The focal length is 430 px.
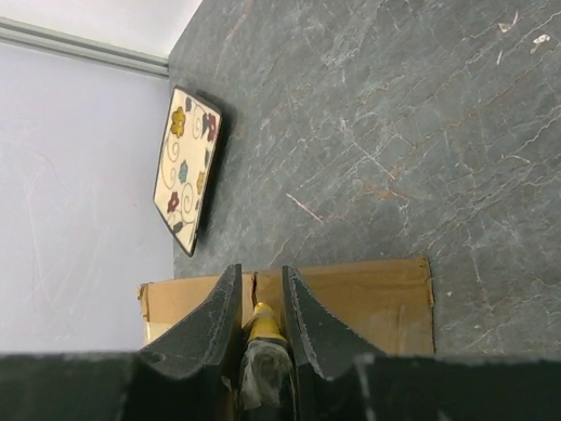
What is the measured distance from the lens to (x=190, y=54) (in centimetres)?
70.5

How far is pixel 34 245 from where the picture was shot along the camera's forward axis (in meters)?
0.667

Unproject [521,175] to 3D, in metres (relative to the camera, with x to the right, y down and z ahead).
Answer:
(0.136, -0.019, 0.240)

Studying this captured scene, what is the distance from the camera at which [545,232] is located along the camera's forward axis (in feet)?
0.746

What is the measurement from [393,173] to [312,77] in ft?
0.487

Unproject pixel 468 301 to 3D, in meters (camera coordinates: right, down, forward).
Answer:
(0.116, 0.056, 0.262)

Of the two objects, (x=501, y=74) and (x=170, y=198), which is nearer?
(x=501, y=74)

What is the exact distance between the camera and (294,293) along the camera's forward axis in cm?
11.4

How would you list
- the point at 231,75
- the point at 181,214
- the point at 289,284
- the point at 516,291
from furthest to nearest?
the point at 181,214 > the point at 231,75 > the point at 516,291 > the point at 289,284

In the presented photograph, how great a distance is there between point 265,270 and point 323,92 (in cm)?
19.4

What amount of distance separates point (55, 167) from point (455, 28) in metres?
0.662

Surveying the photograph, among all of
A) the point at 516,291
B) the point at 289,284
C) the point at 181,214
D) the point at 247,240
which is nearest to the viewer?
the point at 289,284

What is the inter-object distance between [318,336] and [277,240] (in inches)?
14.16

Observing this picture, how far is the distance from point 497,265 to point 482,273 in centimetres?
1.1

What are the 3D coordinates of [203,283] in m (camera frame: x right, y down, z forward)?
(-0.049, 0.046, 0.266)

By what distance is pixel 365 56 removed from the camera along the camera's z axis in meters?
0.352

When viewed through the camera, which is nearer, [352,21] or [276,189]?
[352,21]

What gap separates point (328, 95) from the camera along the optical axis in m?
0.390

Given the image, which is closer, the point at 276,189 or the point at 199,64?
the point at 276,189

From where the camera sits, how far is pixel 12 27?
707 millimetres

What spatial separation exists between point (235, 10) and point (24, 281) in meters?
0.518

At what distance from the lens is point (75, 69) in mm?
770

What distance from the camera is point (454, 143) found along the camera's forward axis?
0.911ft
